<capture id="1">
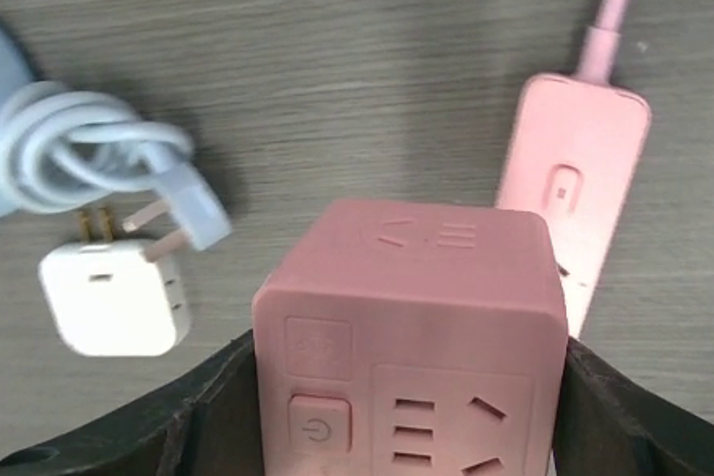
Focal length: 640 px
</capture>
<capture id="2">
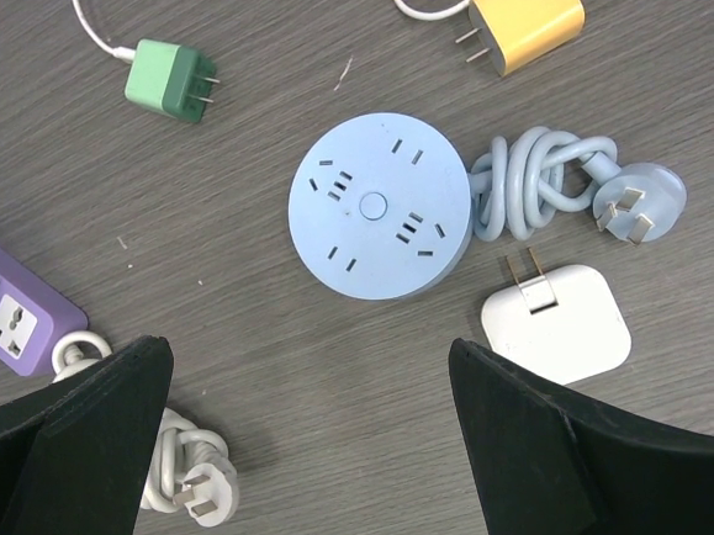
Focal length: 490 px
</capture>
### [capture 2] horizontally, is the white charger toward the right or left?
right

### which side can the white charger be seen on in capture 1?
left

